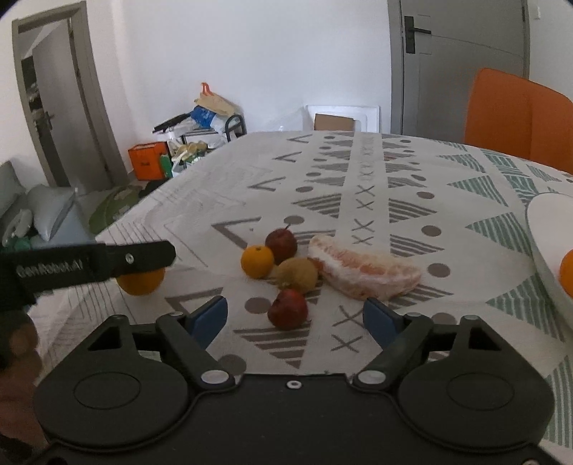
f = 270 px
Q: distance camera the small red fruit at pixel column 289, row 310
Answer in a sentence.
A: That's 15.5 cm.
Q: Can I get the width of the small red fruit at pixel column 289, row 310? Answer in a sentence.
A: I'd say 2.3 cm.
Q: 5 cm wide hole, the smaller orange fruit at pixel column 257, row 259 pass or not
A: yes
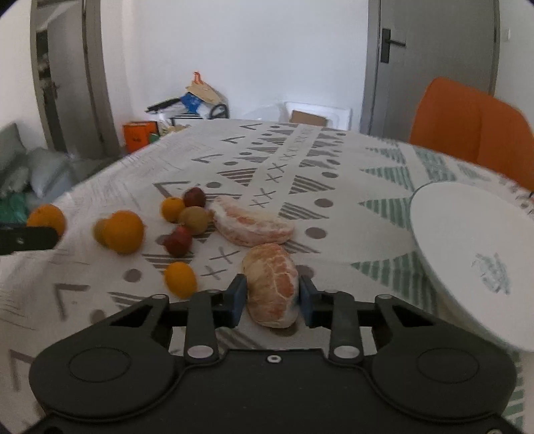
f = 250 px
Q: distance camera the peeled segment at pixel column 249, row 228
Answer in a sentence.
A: That's 19.9 cm.
